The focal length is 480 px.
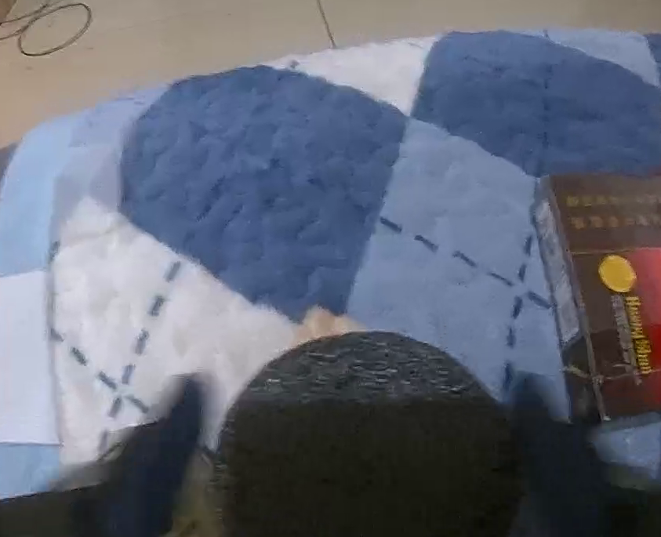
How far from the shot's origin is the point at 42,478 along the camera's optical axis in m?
0.137

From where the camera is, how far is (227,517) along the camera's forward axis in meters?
0.090

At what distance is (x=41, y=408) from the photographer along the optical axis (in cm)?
14.8

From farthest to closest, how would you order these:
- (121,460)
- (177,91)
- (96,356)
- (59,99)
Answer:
(59,99) > (177,91) > (96,356) > (121,460)

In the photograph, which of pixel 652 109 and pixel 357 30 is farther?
pixel 357 30

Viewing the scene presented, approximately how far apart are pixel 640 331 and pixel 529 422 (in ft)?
0.197

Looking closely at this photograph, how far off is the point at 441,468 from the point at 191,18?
1274 millimetres

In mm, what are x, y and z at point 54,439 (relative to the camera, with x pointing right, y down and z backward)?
(-99, 61, -144)

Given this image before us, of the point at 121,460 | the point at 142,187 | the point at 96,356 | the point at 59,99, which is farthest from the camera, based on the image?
the point at 59,99

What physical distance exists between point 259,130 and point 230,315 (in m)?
0.082

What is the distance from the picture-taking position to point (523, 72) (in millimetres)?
208

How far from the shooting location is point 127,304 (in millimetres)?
164

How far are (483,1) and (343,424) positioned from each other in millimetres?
1345

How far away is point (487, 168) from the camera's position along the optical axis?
0.605 ft

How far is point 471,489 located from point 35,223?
0.193 m

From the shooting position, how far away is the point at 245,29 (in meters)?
1.057

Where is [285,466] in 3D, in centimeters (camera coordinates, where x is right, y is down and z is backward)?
(-0.9, 4.0, -9.3)

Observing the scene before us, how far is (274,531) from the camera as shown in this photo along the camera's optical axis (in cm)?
8.8

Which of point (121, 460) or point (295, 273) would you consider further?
point (295, 273)

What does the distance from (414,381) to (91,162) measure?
0.563 ft

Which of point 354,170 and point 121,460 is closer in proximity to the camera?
point 121,460

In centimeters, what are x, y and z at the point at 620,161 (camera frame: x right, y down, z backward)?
(12.8, -4.7, -18.2)

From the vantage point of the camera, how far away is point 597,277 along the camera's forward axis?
0.437 ft
